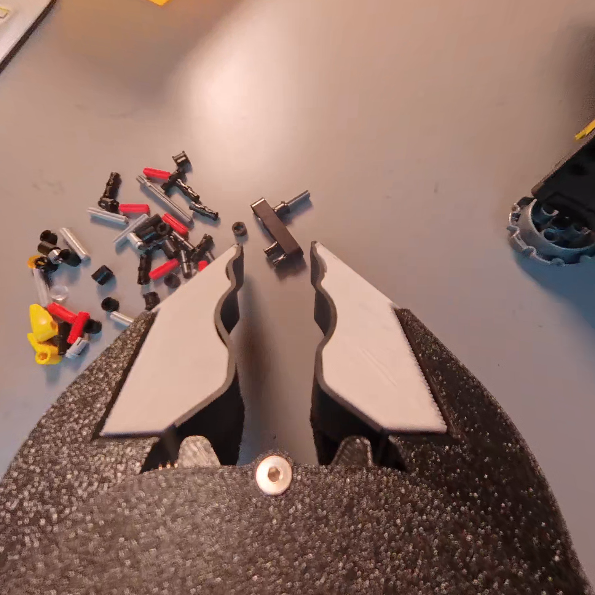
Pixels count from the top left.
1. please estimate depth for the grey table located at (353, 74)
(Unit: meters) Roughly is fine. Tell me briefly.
Close to 0.18 m.
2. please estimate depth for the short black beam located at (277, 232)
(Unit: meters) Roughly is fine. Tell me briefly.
Close to 0.15 m.
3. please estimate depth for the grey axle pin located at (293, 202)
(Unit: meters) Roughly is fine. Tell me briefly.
Close to 0.16 m.
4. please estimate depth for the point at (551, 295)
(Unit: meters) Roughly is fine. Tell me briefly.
Close to 0.15 m.
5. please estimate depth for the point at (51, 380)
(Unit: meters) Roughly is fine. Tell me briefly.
Close to 0.15 m.
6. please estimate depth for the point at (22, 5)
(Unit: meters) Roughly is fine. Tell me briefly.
Close to 0.20 m.
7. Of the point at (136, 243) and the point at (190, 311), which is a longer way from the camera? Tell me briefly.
The point at (136, 243), by depth.
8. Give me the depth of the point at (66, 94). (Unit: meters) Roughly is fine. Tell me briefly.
Looks like 0.19 m.
